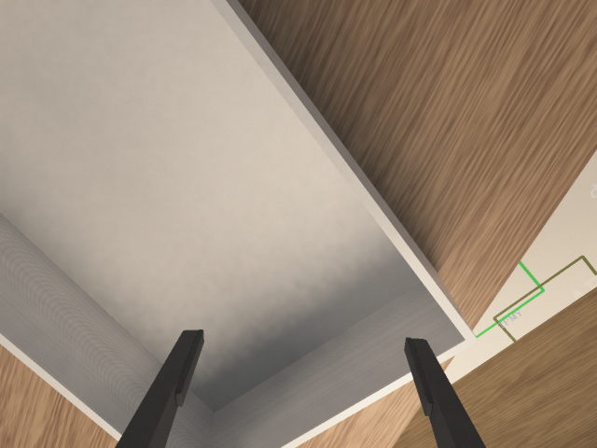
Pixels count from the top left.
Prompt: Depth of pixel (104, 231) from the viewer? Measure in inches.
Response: roughly 10.8 inches

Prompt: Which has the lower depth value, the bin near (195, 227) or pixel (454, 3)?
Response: pixel (454, 3)

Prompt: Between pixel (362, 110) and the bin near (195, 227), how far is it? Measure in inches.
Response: roughly 4.6 inches

